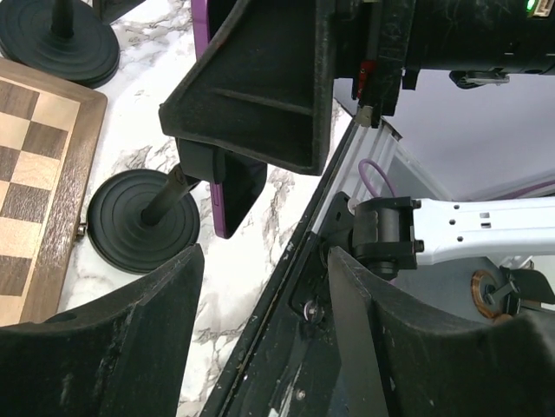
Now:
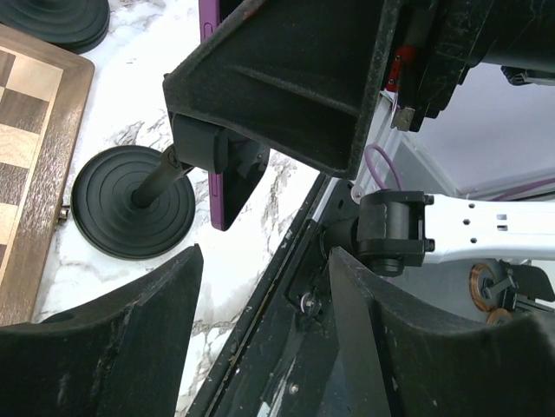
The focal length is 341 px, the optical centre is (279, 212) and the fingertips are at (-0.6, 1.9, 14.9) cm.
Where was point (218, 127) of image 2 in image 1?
[206, 144]
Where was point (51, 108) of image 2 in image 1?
[70, 136]
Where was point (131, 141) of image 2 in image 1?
[140, 163]
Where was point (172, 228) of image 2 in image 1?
[179, 242]
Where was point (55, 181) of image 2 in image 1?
[73, 200]
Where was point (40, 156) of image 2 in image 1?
[60, 179]
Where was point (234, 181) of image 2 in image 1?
[234, 193]
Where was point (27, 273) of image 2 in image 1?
[49, 284]
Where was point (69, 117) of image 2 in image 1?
[86, 144]
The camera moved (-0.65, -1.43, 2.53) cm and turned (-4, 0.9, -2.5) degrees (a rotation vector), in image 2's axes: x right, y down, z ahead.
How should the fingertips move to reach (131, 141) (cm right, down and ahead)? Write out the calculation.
Match in image 1: (140, 163)
Lens distortion: small
Without the rotation = (140, 163) rotated by (4, -0.9, 2.5) degrees = (135, 132)
Shift in y = 132 − 141 = -9 px, too small to triangulate
Depth by eye ≈ 34.2 cm
Right of the camera ≈ -15.0 cm
Down from the camera ≈ -7.2 cm
Offset = (right, down, depth) − fingertips = (-15.0, -7.2, 34.2) − (-0.6, 1.9, 14.9) = (-14.4, -9.1, 19.3) cm
Is that point where the fingertips would close? no
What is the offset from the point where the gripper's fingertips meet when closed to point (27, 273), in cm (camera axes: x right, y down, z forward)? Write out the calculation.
Match in image 1: (49, 284)
Lens distortion: small
Without the rotation = (49, 284) rotated by (4, -0.9, 2.5) degrees = (41, 250)
Shift in y = 250 − 273 = -23 px
Pixels from centre = 250 − 212 = 38 px
Depth = (focal length × move down − pixels from centre × move ahead) ÷ shift = (341 × (-1.43) − 38 × 2.53) ÷ (-23) = (-487.63 − 96.14) ÷ (-23) = -583.77 ÷ (-23) = 25.4 cm
Right of the camera ≈ -19.1 cm
Down from the camera ≈ 4.6 cm
Offset = (right, down, depth) − fingertips = (-19.1, 4.6, 25.4) − (-0.6, 1.9, 14.9) = (-18.5, 2.7, 10.5) cm
Is that point where the fingertips would close? no
